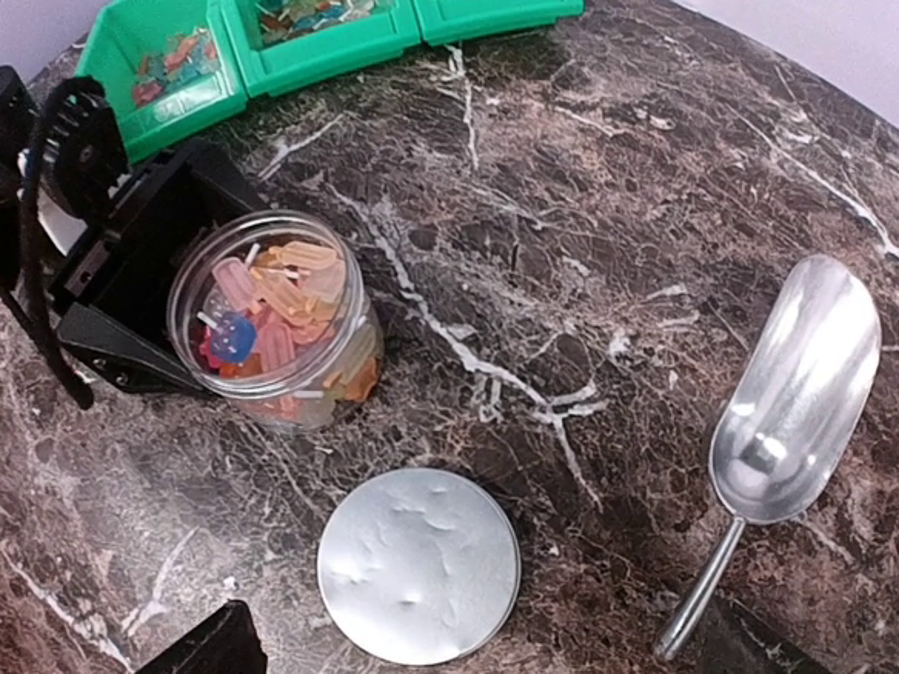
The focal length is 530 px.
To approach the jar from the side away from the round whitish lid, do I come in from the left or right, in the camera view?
left

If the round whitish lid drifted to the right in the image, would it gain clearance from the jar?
yes

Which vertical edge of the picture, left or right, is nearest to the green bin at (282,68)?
left

